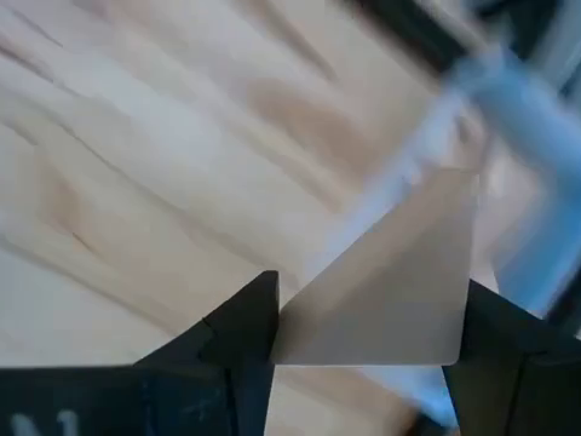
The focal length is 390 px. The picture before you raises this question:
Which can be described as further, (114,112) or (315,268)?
(315,268)

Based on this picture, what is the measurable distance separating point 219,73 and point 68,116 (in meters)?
0.092

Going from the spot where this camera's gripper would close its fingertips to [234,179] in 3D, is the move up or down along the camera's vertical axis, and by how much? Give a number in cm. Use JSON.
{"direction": "up", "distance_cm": 4.4}

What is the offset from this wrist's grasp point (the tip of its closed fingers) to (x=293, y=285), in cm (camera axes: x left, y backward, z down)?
(1.4, -16.9, 2.9)

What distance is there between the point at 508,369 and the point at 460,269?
25 mm

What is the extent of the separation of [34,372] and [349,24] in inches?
10.60

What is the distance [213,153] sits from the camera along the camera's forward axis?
0.831 ft

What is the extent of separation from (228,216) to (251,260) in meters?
0.035

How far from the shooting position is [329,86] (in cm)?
26.0

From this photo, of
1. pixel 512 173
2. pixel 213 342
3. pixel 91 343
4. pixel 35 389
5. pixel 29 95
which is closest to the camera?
pixel 35 389

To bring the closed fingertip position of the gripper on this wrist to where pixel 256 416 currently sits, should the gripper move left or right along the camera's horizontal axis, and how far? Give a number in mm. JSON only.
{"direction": "left", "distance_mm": 24}

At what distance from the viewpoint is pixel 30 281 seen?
0.245 m

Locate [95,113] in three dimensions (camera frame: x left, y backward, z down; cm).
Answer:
(11.5, -23.7, -6.2)

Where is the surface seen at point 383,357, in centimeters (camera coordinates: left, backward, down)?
(-2.0, -8.4, 3.1)

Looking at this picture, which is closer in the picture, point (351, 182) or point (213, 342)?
point (213, 342)

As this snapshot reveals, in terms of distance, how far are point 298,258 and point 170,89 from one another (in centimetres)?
13.7

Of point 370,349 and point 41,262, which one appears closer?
point 370,349

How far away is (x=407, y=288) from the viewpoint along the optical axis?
81 millimetres

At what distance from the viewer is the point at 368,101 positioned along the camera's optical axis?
10.50 inches

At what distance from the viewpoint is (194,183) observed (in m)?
0.254

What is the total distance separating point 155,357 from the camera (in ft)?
0.202

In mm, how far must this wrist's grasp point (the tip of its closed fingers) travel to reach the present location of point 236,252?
167

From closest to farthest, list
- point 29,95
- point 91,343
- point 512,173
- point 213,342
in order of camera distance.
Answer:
1. point 213,342
2. point 29,95
3. point 91,343
4. point 512,173

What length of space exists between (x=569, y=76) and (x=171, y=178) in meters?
0.307

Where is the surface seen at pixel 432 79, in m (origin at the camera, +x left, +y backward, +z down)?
(-0.100, -0.269, -0.098)

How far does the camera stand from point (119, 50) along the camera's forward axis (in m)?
0.234

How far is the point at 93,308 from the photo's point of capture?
254mm
